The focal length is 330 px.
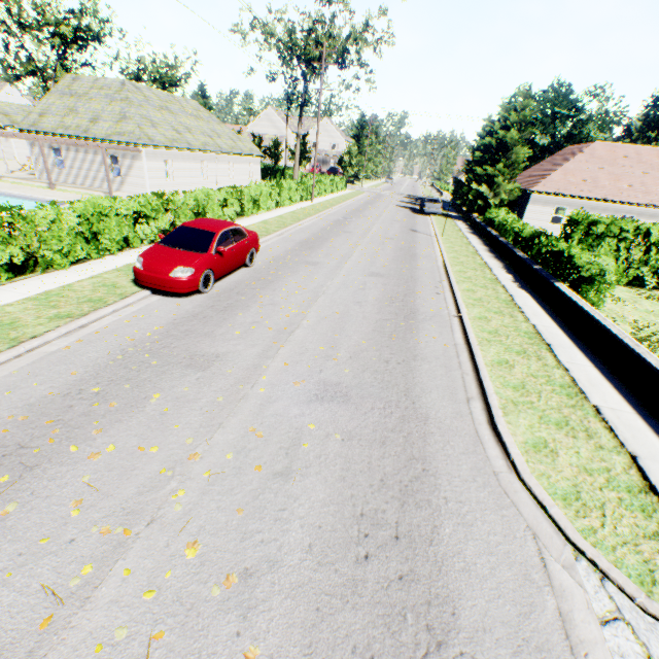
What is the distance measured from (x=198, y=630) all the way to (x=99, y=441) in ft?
9.60

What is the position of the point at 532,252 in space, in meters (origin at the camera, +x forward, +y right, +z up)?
(16.06, 9.91, 3.74)

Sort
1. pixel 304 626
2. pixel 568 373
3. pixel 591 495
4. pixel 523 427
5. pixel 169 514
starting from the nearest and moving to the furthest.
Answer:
pixel 304 626, pixel 169 514, pixel 591 495, pixel 523 427, pixel 568 373

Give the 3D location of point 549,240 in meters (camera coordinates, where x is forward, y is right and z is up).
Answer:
(15.98, 10.66, 4.32)

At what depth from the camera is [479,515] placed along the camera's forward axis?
426 centimetres

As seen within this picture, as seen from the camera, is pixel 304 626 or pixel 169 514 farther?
pixel 169 514

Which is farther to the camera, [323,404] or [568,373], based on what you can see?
[568,373]

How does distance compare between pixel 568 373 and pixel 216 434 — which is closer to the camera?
pixel 216 434

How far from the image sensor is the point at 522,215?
28.7m

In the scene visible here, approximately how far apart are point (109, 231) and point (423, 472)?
1219cm

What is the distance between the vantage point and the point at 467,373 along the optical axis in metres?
7.39

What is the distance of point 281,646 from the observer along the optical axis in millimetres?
2920

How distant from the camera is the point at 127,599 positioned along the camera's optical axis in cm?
310

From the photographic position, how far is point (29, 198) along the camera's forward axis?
20.2m

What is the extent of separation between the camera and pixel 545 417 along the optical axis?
6.08 m

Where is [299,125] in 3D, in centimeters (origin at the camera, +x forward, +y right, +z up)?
(4472, -412, 2774)

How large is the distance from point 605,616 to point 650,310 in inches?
558

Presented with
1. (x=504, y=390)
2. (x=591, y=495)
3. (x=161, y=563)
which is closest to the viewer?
(x=161, y=563)

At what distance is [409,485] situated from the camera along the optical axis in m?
4.55

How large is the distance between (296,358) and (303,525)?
144 inches

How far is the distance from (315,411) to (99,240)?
34.4 ft

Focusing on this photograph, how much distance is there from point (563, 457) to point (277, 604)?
4725 millimetres

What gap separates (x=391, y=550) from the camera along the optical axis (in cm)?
375
